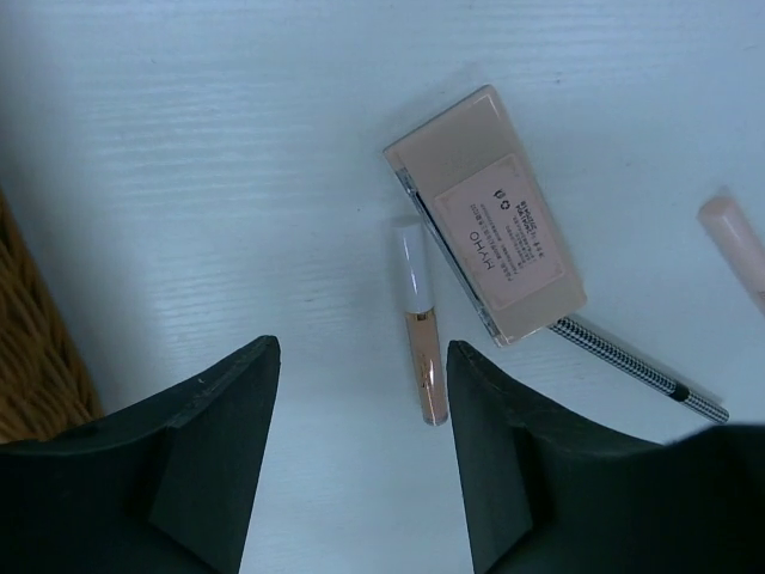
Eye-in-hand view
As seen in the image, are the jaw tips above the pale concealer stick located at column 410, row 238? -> nope
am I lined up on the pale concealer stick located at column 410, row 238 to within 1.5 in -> yep
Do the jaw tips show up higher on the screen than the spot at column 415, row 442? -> yep
